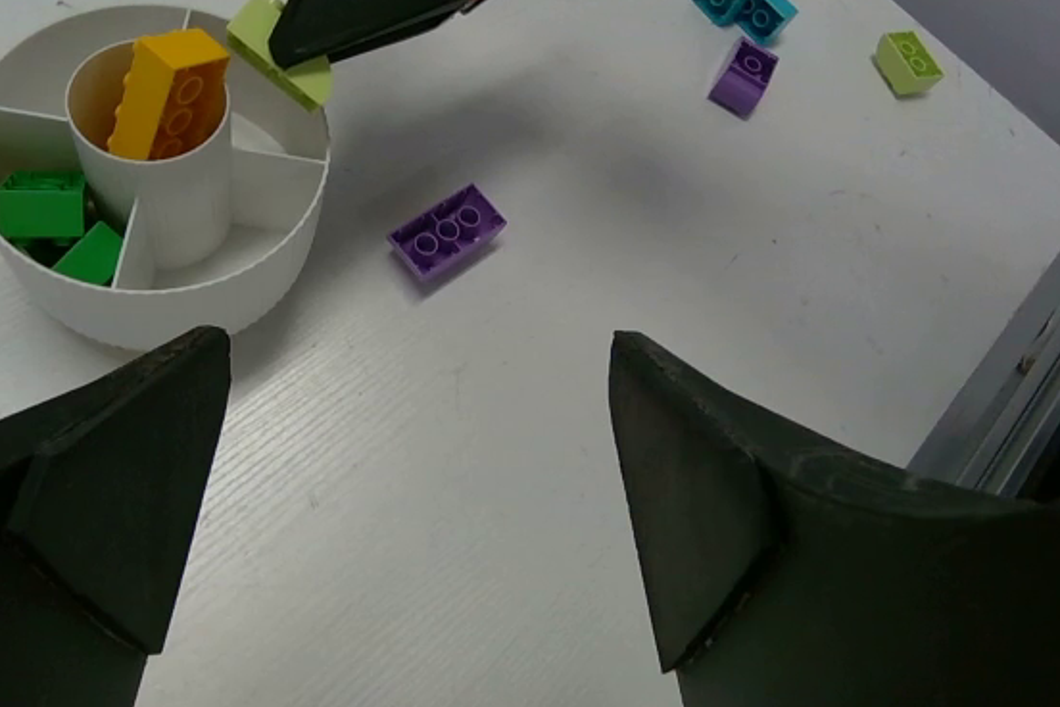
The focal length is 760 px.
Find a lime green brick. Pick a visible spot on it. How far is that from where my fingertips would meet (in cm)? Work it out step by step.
Where the fingertips would meet: pixel (415, 344), depth ≈ 14.9 cm
Lime green brick: pixel (909, 62), depth ≈ 58.8 cm
Ahead = object depth - fingertip depth = 58.8 - 14.9 = 43.9 cm
Right of the fingertips ≈ 37.3 cm
Down from the fingertips ≈ -17.2 cm
Distance = √(ahead² + right² + down²) = √(43.9² + 37.3² + (-17.2)²) = 60.1 cm
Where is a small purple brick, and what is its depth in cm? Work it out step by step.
Location: (744, 77)
Edges: (725, 68), (765, 90)
Size in pixels = √((765 - 725)² + (90 - 68)²) = 46 px
Real size ≈ 3.3 cm
Distance from the camera = focal length × real size / size in pixels = 760 × 3.3 / 46 = 54.5 cm
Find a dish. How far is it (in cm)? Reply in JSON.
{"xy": [185, 218], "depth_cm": 33.1}
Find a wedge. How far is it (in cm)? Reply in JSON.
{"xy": [304, 81], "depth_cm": 30.9}
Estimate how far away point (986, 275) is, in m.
0.532
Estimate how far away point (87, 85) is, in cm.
30.4
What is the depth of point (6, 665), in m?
0.076
